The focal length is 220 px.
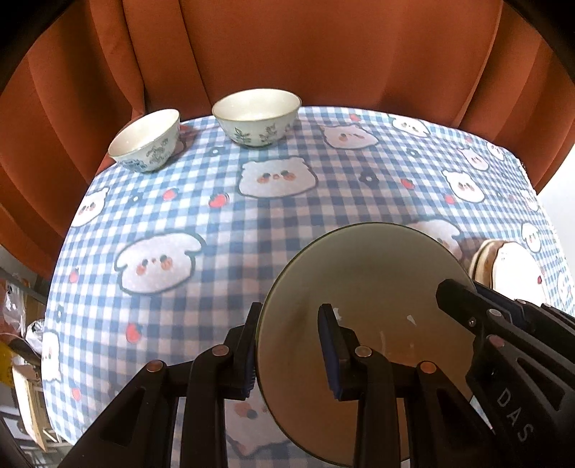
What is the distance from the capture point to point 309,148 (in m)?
0.314

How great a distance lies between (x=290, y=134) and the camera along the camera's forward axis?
1.097 feet

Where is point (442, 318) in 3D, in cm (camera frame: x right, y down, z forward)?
(9.5, 4.1, 10.9)

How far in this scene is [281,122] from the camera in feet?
0.815

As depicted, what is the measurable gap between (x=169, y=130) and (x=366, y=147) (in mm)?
304

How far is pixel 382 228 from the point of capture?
11.4cm

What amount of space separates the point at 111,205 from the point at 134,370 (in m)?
0.252

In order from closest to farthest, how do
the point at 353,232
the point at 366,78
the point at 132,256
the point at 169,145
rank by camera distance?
the point at 353,232, the point at 132,256, the point at 169,145, the point at 366,78

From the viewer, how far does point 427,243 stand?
0.356 ft

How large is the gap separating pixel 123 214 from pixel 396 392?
0.355 m

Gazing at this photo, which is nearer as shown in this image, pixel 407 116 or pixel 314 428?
pixel 314 428

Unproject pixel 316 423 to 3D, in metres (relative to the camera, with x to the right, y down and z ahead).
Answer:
(0.013, 0.082, 0.082)

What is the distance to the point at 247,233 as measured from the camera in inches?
9.35

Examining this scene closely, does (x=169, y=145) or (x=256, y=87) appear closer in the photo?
(x=169, y=145)

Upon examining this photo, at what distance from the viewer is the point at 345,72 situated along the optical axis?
0.311 m

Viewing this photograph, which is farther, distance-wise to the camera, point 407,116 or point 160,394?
point 407,116

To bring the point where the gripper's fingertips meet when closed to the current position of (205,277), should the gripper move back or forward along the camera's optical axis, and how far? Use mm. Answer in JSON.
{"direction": "forward", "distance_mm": 81}

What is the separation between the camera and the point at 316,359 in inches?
4.47

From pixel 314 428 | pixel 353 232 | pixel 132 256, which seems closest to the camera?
pixel 314 428

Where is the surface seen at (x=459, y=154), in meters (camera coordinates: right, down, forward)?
(0.382, -0.217, 0.351)

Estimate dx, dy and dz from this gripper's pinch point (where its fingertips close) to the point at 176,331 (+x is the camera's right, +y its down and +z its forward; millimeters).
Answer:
(-109, 42, 53)

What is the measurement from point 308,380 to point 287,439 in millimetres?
102

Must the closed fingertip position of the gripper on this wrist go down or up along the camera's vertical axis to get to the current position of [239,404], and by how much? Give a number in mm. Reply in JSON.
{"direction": "down", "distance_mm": 97}

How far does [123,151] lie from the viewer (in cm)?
25.4

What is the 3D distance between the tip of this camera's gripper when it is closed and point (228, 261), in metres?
0.111

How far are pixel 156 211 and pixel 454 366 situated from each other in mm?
340

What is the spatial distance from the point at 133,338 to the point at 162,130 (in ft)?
1.025
